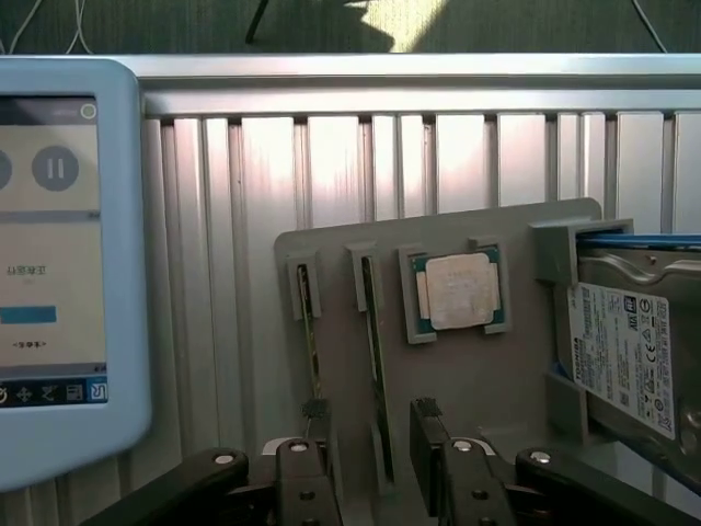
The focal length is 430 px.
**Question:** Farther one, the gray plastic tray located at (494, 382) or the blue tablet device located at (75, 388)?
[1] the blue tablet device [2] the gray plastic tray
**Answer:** 2

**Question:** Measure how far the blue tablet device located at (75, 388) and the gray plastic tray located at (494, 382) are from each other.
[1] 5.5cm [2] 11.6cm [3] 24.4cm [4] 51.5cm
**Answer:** 3

